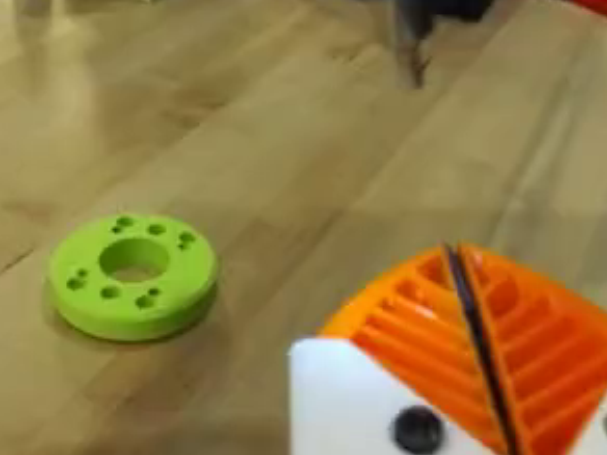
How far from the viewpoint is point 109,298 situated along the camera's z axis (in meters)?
0.390

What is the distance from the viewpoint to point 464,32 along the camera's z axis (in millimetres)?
768

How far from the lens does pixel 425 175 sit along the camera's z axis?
0.545m

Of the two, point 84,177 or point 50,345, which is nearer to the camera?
point 50,345

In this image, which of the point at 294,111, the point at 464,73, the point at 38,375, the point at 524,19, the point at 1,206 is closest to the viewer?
the point at 38,375

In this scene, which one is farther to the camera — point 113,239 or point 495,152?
point 495,152

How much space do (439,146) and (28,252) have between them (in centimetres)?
31.0

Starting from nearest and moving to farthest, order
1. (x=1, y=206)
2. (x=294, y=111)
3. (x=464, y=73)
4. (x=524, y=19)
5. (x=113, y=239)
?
(x=113, y=239)
(x=1, y=206)
(x=294, y=111)
(x=464, y=73)
(x=524, y=19)

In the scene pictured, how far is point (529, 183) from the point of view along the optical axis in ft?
1.803

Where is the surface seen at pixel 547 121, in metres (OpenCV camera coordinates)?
(0.200, -0.087, 0.630)

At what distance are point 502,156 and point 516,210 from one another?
0.072m

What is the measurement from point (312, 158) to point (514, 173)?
148 mm

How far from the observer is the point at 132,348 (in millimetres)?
383

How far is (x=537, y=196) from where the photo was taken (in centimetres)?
53.8

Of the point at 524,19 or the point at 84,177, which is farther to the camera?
the point at 524,19

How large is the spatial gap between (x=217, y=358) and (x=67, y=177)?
18.9 centimetres

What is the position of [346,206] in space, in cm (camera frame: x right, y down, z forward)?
(2.8, -1.4, 50.4)

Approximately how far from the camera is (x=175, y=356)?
38.1 cm

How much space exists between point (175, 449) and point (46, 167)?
0.247m

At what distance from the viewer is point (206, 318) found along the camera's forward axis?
0.406m

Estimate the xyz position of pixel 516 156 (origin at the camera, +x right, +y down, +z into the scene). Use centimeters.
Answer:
(16.1, -5.3, 58.1)

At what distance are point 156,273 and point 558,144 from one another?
0.346m

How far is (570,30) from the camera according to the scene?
2.614 feet
